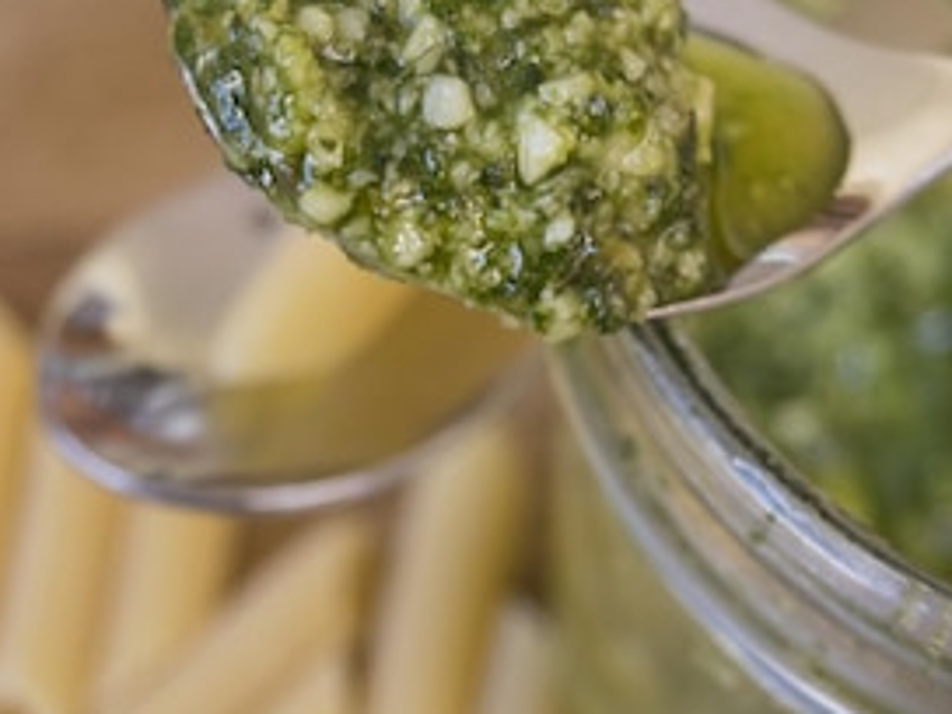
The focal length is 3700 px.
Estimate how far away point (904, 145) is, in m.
0.260
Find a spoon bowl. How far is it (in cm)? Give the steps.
Pixel: (250, 425)
Edge pixels: (40, 341), (502, 400)
Size in the image = √((502 − 40)² + (400 − 341)²) = 466 px
Real size ≈ 3.7 cm
Distance = focal length × real size ÷ size in the image = 3700 × 3.7 ÷ 466 = 29.4 cm
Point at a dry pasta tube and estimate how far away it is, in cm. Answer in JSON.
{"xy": [425, 670], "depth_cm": 31.5}
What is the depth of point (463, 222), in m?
0.237
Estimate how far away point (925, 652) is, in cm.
24.9
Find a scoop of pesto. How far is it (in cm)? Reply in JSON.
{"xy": [453, 68], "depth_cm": 23.6}
